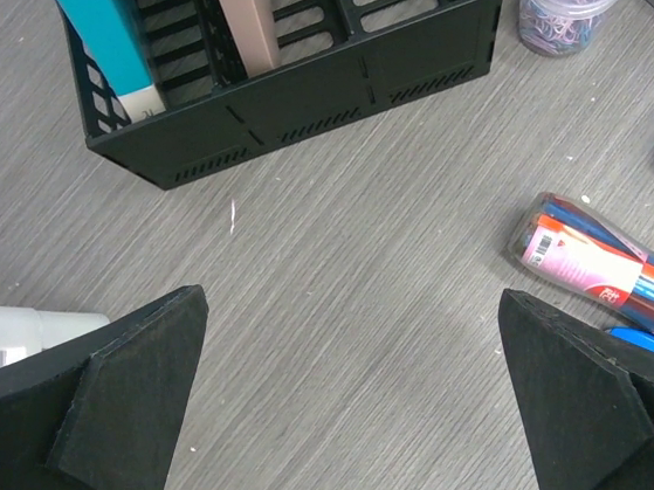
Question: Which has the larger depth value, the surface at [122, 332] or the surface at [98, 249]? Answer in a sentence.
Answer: Comparing the surface at [98, 249] and the surface at [122, 332], the more distant object is the surface at [98, 249].

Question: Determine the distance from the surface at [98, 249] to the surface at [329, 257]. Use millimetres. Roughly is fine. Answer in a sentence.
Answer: A string stretched from the surface at [98, 249] to the surface at [329, 257] would measure 176mm.

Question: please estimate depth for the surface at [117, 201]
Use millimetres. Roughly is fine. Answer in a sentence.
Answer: The z-distance from the camera to the surface at [117, 201] is 391mm.

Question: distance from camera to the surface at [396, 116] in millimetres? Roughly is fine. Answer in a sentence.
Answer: The surface at [396, 116] appears at a camera distance of 357mm.

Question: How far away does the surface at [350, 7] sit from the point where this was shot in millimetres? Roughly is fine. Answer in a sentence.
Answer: The camera depth at the surface at [350, 7] is 375mm.

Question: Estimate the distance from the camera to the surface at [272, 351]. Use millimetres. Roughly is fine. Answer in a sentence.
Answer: The range from the camera to the surface at [272, 351] is 345mm.

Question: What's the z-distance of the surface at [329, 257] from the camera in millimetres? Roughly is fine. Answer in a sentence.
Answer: In this image, the depth of the surface at [329, 257] is roughly 348mm.

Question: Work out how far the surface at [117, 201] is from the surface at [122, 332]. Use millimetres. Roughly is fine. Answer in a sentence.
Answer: Measured point to point, the surface at [117, 201] and the surface at [122, 332] are 310mm apart.

